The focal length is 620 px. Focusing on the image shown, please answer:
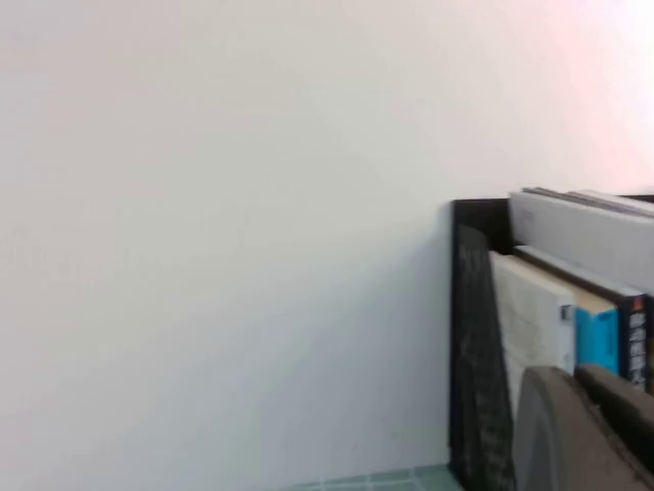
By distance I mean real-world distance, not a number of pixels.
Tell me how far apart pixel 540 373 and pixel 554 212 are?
0.445 m

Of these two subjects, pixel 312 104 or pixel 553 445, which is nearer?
pixel 553 445

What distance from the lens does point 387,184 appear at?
0.585 meters

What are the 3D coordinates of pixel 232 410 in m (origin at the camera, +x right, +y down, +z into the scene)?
(-0.094, 0.154, 0.604)

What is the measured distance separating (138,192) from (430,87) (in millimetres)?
278

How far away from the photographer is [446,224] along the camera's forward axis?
609 millimetres

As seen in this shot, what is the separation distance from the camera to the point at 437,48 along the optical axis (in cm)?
56.7

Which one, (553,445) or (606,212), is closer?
(553,445)

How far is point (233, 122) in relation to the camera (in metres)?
0.540

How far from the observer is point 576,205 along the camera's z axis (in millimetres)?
503

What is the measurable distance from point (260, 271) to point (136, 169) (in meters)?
0.141

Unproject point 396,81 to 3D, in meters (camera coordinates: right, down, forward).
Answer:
(0.061, -0.155, 0.565)

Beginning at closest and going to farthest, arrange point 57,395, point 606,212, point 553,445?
point 553,445 < point 606,212 < point 57,395

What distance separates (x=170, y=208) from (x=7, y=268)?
0.142m

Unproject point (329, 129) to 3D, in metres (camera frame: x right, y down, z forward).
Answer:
(0.000, -0.111, 0.561)

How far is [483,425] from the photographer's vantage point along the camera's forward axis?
584 mm

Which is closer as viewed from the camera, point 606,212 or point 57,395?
point 606,212

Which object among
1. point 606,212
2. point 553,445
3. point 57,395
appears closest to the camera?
point 553,445

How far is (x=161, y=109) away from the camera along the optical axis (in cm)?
52.5

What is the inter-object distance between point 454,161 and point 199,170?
23.8 centimetres

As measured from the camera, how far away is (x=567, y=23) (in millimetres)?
590

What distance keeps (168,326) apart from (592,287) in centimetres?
35.9

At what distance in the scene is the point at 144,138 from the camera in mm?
527
